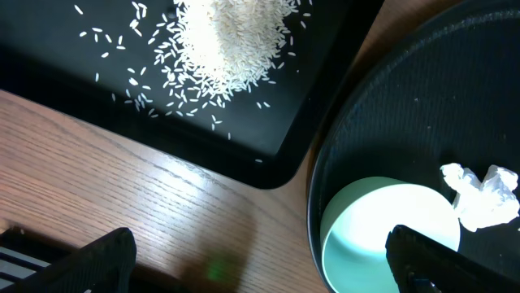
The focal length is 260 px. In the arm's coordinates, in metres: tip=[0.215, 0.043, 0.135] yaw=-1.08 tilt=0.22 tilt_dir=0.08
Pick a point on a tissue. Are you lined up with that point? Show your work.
Tissue: pixel (486, 206)
Where the gripper would land: (246, 143)
Gap right in the picture ≈ 0.231 m
Gap up in the picture ≈ -0.060 m
Picture right, in the arm's axes = (cos(yaw), sin(yaw)) = (cos(-1.08), sin(-1.08)) = (0.471, -0.882)
Picture up, in the arm's axes = (-sin(yaw), cos(yaw)) = (0.882, 0.471)
Move = gap right × picture right + gap up × picture up = 0.231 × (0.471, -0.882) + (-0.060) × (0.882, 0.471) = (0.056, -0.232) m
Goal = tip + move = (0.215, 0.043) + (0.056, -0.232) = (0.271, -0.189) m
Length of the move = √(0.056² + (-0.232)²) = 0.239 m
Lined up (within 0.02 m)? 0.239 ≥ 0.02, so no
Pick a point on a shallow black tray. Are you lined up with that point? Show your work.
Shallow black tray: pixel (51, 61)
Where the gripper would land: (246, 143)
Gap right in the picture ≈ -0.153 m
Gap up in the picture ≈ 0.068 m
Picture right, in the arm's axes = (cos(yaw), sin(yaw)) = (cos(-1.08), sin(-1.08)) = (0.471, -0.882)
Picture up, in the arm's axes = (-sin(yaw), cos(yaw)) = (0.882, 0.471)
Move = gap right × picture right + gap up × picture up = -0.153 × (0.471, -0.882) + 0.068 × (0.882, 0.471) = (-0.012, 0.167) m
Goal = tip + move = (0.215, 0.043) + (-0.012, 0.167) = (0.203, 0.210) m
Length of the move = √((-0.012)² + 0.167²) = 0.167 m
Lined up (within 0.02 m)? 0.167 ≥ 0.02, so no
